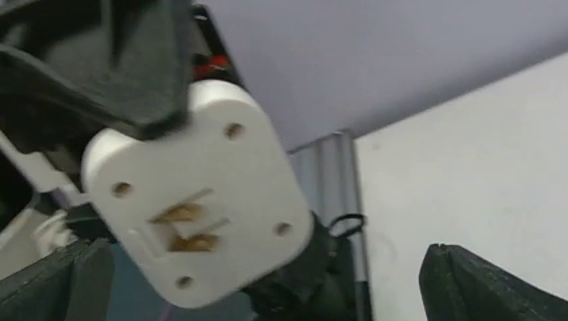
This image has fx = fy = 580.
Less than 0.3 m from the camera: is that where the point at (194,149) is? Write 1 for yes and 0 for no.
1
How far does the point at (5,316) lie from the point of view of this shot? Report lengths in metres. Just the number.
0.092
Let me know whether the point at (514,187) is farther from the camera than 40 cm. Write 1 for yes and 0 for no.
1
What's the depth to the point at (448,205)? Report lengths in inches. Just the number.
23.8
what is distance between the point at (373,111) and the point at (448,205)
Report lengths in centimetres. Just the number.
19.8
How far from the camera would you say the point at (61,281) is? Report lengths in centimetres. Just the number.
11.6
